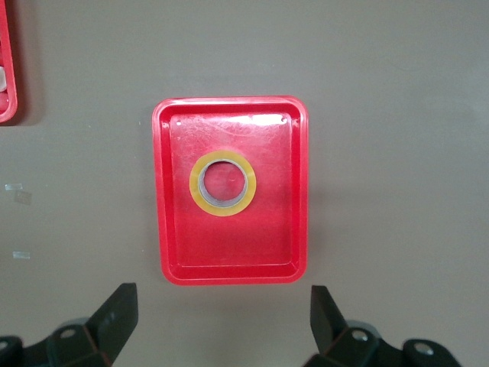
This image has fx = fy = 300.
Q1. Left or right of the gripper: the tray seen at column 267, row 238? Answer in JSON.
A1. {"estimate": "right"}

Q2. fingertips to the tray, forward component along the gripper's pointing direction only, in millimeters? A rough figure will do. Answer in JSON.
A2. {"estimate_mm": 387}

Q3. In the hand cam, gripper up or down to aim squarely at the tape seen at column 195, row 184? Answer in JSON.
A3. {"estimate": "up"}

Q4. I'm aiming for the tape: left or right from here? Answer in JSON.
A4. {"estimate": "left"}

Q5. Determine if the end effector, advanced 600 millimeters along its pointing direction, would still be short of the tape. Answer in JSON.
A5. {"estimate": false}

